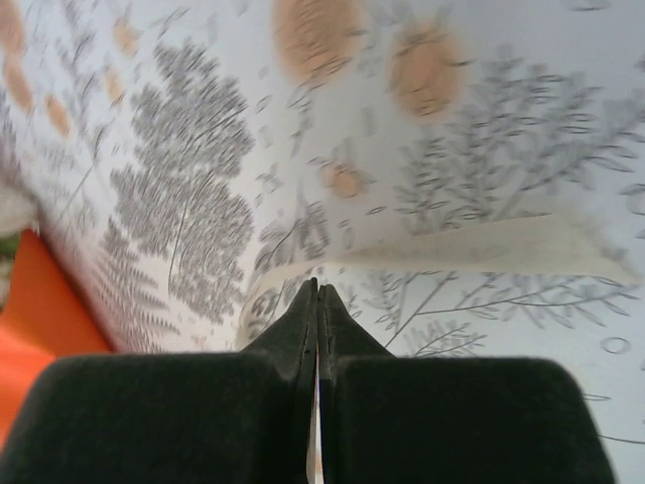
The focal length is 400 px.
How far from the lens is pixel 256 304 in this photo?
206mm

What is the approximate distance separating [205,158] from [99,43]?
74 mm

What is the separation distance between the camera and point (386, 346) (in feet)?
0.552

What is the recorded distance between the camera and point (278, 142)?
150mm

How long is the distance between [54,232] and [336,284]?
0.263m

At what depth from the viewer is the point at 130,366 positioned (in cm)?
3.4

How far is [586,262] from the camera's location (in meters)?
0.110

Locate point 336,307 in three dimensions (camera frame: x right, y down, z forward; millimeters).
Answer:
(3, 19, 115)

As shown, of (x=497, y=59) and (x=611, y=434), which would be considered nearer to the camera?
(x=497, y=59)

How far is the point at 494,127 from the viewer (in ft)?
0.353

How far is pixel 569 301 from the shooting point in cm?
11.8

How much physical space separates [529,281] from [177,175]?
0.159 meters

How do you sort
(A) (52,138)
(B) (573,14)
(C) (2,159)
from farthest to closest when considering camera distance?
(C) (2,159)
(A) (52,138)
(B) (573,14)

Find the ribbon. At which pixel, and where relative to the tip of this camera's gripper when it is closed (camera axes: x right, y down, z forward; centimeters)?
[484, 249], offset (5.2, -1.6, -2.4)

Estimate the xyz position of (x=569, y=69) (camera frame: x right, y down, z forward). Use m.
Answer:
(0.058, -0.041, 0.093)

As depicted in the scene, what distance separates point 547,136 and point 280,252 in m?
0.113

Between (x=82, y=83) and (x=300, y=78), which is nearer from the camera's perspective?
(x=300, y=78)

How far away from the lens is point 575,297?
116 millimetres
